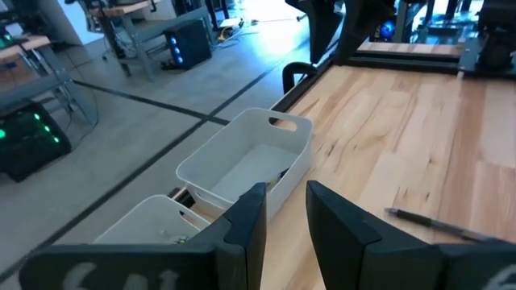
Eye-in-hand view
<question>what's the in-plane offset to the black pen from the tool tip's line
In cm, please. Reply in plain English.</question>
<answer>About 23.7 cm to the right and 15.0 cm down.</answer>
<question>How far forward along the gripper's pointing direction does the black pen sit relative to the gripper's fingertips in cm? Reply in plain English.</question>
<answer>About 16.3 cm, forward only.</answer>
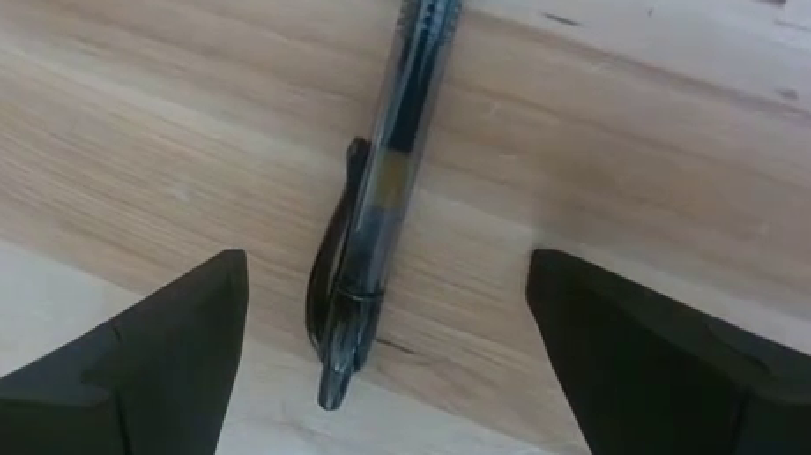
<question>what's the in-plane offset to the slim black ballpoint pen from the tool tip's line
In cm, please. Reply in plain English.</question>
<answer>About 0.6 cm to the left and 0.9 cm up.</answer>
